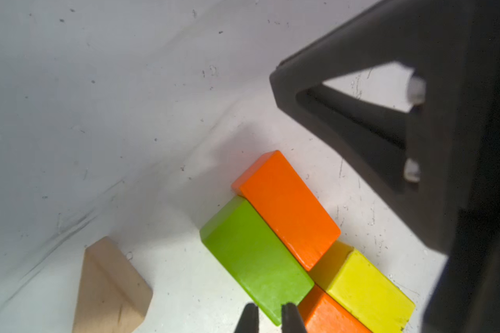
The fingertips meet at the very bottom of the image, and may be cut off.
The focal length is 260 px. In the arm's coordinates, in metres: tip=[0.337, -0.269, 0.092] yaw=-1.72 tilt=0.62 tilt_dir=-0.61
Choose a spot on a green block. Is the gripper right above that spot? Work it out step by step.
Green block: at (237, 235)
Where the gripper would land: (248, 280)
Error right in the image ≈ -0.006 m
Error up in the image ≈ 0.022 m
Image right, in the arm's axes = (cos(yaw), sin(yaw)) = (cos(-1.72), sin(-1.72)) = (-0.149, -0.989)
Image up, in the arm's axes = (-sin(yaw), cos(yaw)) = (0.989, -0.149)
Move = error right × image right + error up × image up = -0.006 × (-0.149, -0.989) + 0.022 × (0.989, -0.149) = (0.023, 0.003) m
New position = tip + move = (0.337, -0.269) + (0.023, 0.003) = (0.360, -0.266) m
Length of the move = √(0.023² + 0.003²) = 0.023 m
Lined up (within 0.02 m)? 0.023 ≥ 0.02, so no
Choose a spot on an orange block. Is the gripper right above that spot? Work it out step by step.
Orange block: at (270, 184)
Where the gripper would land: (248, 280)
Error right in the image ≈ 0.011 m
Error up in the image ≈ 0.046 m
Image right, in the arm's axes = (cos(yaw), sin(yaw)) = (cos(-1.72), sin(-1.72)) = (-0.149, -0.989)
Image up, in the arm's axes = (-sin(yaw), cos(yaw)) = (0.989, -0.149)
Move = error right × image right + error up × image up = 0.011 × (-0.149, -0.989) + 0.046 × (0.989, -0.149) = (0.044, -0.018) m
New position = tip + move = (0.337, -0.269) + (0.044, -0.018) = (0.381, -0.287) m
Length of the move = √(0.044² + (-0.018)²) = 0.048 m
Lined up (within 0.02 m)? 0.048 ≥ 0.02, so no
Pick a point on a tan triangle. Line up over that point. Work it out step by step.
Tan triangle: at (114, 298)
Where the gripper would land: (248, 280)
Error right in the image ≈ -0.061 m
Error up in the image ≈ -0.002 m
Image right, in the arm's axes = (cos(yaw), sin(yaw)) = (cos(-1.72), sin(-1.72)) = (-0.149, -0.989)
Image up, in the arm's axes = (-sin(yaw), cos(yaw)) = (0.989, -0.149)
Move = error right × image right + error up × image up = -0.061 × (-0.149, -0.989) + (-0.002) × (0.989, -0.149) = (0.007, 0.061) m
New position = tip + move = (0.337, -0.269) + (0.007, 0.061) = (0.344, -0.208) m
Length of the move = √(0.007² + 0.061²) = 0.061 m
Lined up already (within 0.02 m)? 0.061 ≥ 0.02, so no
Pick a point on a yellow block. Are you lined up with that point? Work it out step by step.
Yellow block: at (346, 276)
Where the gripper would land: (248, 280)
Error right in the image ≈ 0.058 m
Error up in the image ≈ -0.003 m
Image right, in the arm's axes = (cos(yaw), sin(yaw)) = (cos(-1.72), sin(-1.72)) = (-0.149, -0.989)
Image up, in the arm's axes = (-sin(yaw), cos(yaw)) = (0.989, -0.149)
Move = error right × image right + error up × image up = 0.058 × (-0.149, -0.989) + (-0.003) × (0.989, -0.149) = (-0.012, -0.057) m
New position = tip + move = (0.337, -0.269) + (-0.012, -0.057) = (0.325, -0.326) m
Length of the move = √((-0.012)² + (-0.057)²) = 0.058 m
Lined up (within 0.02 m)? 0.058 ≥ 0.02, so no
